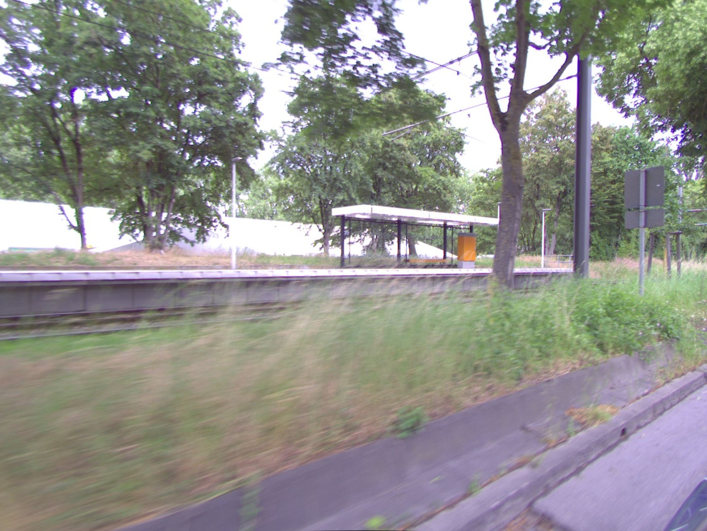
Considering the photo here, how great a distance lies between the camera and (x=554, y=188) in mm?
32619

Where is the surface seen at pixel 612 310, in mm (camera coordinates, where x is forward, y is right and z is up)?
(6174, 3709, -619)

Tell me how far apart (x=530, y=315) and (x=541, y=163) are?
3131 cm

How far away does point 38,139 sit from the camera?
1599 centimetres

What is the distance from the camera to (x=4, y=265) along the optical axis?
13112mm

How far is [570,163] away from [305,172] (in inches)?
836

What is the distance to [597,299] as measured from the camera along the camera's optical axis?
589 centimetres

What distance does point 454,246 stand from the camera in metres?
24.6

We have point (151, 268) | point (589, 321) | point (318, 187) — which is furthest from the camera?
point (318, 187)

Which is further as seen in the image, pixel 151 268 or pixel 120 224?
pixel 120 224

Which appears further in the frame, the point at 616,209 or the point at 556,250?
the point at 616,209

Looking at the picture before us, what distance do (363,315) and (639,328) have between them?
380 centimetres

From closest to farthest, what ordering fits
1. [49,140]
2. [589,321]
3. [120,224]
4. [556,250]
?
1. [589,321]
2. [49,140]
3. [120,224]
4. [556,250]

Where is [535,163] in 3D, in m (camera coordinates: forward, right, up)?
(33.25, 14.01, 7.50)

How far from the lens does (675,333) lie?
6.29m

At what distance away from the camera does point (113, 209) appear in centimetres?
2376

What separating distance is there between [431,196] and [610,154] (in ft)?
56.3

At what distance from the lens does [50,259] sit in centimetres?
1431

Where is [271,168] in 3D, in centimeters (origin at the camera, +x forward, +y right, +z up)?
(2080, -388, 442)

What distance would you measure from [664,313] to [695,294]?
370 cm

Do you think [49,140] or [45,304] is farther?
[49,140]

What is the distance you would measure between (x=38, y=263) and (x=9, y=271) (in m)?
2.95

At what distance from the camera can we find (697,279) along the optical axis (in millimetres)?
9676
